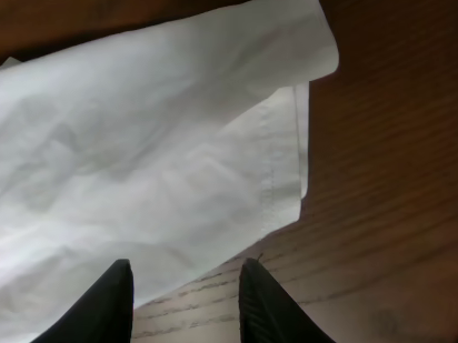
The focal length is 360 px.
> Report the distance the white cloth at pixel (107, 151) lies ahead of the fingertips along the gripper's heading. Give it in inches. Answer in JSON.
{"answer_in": 4.6}
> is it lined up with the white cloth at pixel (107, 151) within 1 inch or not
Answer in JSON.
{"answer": false}
